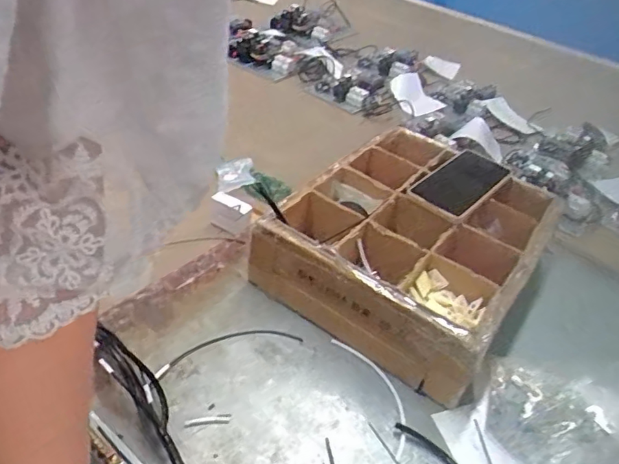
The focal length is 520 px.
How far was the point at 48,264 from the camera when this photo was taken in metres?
0.253

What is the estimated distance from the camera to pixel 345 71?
2.476m

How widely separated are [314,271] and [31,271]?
1.150ft

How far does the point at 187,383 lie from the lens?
53.4 cm

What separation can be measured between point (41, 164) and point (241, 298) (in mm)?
401

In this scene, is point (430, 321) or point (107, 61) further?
point (430, 321)

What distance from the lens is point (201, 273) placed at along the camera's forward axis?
66.0cm

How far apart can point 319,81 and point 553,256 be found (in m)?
1.920

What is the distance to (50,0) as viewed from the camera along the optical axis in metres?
0.183

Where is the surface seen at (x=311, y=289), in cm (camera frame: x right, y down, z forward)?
(0.2, 6.5, 59.1)

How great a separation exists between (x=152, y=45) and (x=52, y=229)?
10.4 centimetres

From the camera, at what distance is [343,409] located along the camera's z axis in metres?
0.536

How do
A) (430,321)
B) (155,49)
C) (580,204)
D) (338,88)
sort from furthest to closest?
1. (338,88)
2. (580,204)
3. (430,321)
4. (155,49)

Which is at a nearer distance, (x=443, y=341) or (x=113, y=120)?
(x=113, y=120)

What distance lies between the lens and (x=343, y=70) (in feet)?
8.174

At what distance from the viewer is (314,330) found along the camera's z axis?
610mm

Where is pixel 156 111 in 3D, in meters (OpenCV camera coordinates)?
(-0.065, -0.052, 0.222)

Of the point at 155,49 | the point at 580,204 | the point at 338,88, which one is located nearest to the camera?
the point at 155,49

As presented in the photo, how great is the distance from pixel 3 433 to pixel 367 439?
35.9 cm

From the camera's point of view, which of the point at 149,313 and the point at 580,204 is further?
the point at 580,204

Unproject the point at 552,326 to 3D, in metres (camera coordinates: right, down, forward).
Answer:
(0.406, 0.158, 0.868)

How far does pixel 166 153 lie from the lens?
9.32 inches

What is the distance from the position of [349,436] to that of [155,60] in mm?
418
